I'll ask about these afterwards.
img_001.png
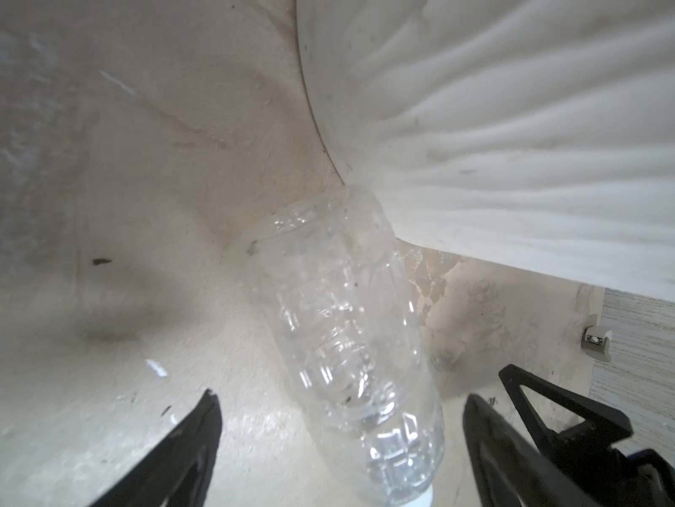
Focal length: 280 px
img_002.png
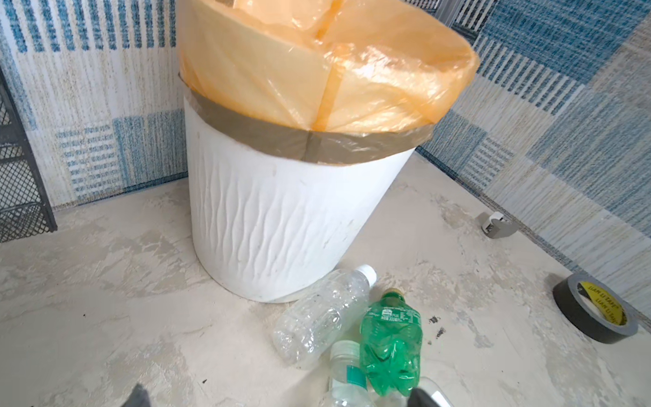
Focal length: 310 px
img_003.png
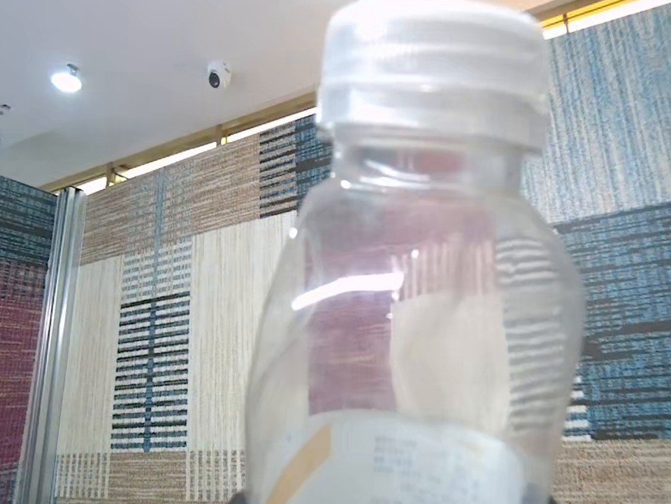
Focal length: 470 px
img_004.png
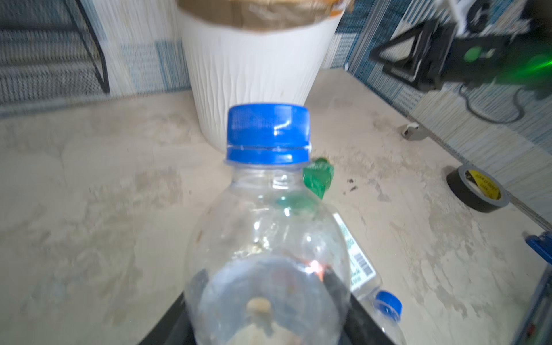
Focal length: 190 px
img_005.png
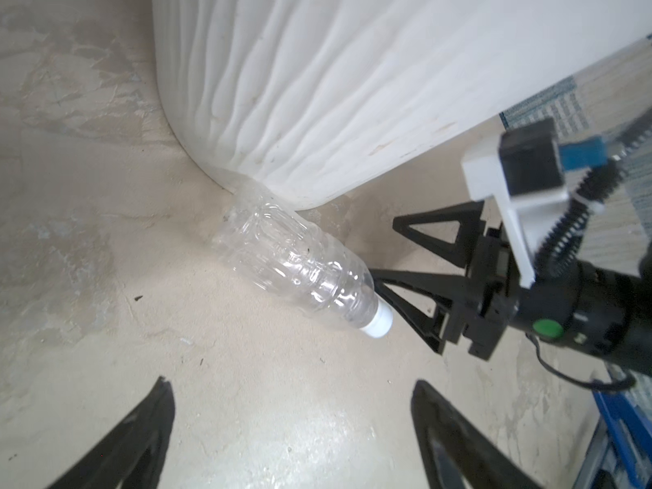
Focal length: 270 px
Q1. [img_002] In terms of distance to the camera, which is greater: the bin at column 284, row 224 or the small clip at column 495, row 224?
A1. small clip

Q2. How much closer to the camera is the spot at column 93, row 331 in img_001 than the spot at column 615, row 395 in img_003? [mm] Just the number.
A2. 347

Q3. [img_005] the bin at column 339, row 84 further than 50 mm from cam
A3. yes

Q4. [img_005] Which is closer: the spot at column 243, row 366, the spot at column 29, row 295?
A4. spot at column 29, row 295

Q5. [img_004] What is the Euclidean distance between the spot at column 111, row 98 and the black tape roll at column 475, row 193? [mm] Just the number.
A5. 833

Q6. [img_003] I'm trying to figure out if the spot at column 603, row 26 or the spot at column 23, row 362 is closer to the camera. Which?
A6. spot at column 603, row 26

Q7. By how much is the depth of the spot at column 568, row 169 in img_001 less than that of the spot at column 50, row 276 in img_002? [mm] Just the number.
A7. 258

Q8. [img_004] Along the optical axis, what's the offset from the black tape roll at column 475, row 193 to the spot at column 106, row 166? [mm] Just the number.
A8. -73

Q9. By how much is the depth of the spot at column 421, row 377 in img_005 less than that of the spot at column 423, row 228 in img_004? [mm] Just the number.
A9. 68

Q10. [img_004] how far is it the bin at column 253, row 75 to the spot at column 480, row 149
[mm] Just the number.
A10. 665

